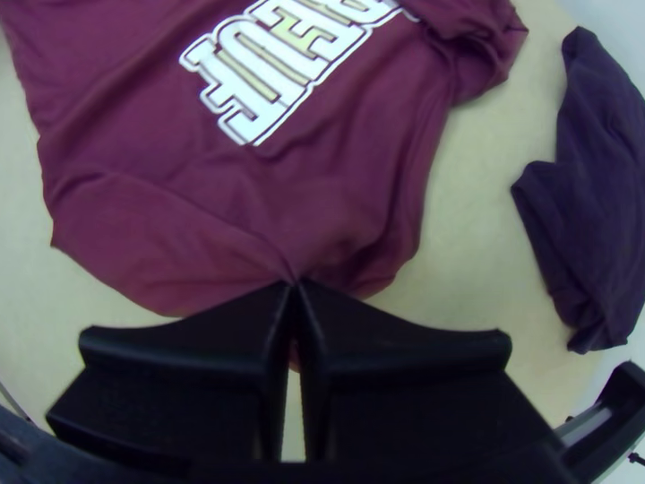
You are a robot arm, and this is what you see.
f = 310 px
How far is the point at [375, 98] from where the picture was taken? I'd say 6.8 inches.
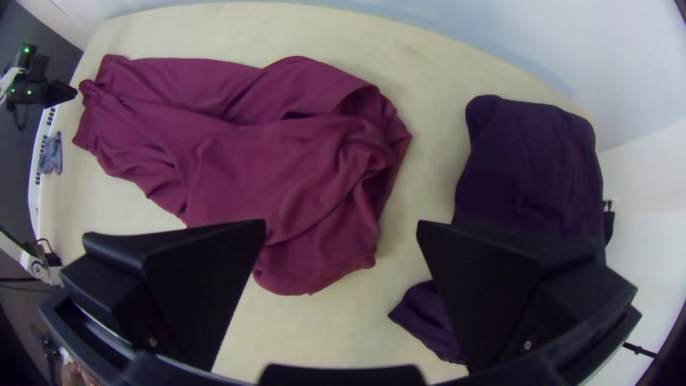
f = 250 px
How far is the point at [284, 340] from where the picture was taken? I'd say 8.0 inches.
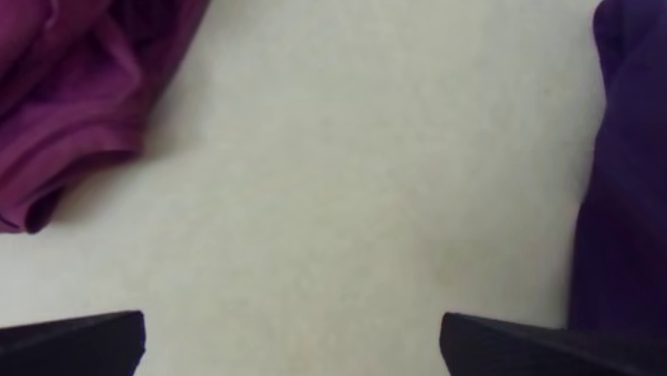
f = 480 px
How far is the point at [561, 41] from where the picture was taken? I'd say 8.9 inches.
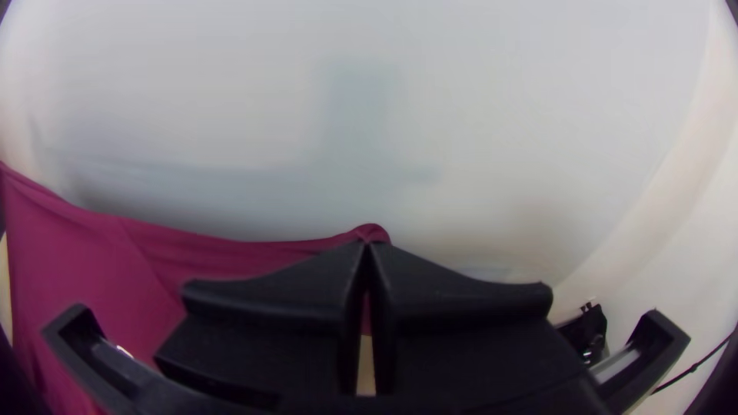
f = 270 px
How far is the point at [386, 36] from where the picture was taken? I'd say 7.3 inches.
